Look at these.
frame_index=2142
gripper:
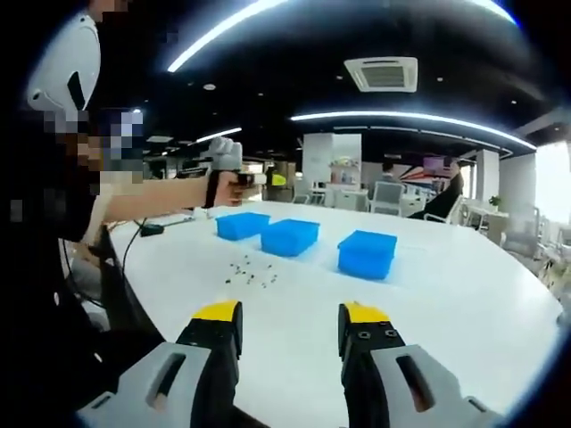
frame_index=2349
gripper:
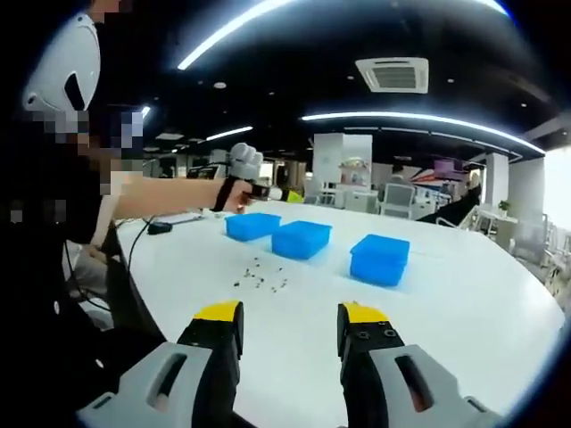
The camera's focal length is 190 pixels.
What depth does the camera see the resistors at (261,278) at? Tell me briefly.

It's 0.35m away.

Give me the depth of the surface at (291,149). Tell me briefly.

Somewhere near 4.59m.

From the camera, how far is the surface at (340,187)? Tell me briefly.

Close to 4.13m.

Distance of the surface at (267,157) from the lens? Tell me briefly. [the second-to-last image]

4.67m.

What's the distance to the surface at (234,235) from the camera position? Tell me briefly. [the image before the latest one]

Maybe 0.55m.

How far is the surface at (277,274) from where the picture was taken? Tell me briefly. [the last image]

Estimated at 0.37m.

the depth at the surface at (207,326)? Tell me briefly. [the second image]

Roughly 0.07m from the viewpoint.

